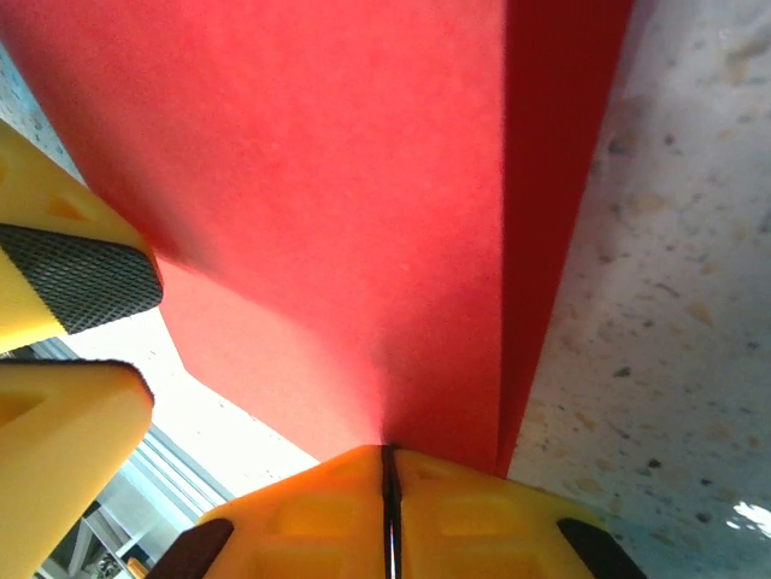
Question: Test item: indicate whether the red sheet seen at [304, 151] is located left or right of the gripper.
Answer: Left, that's it.

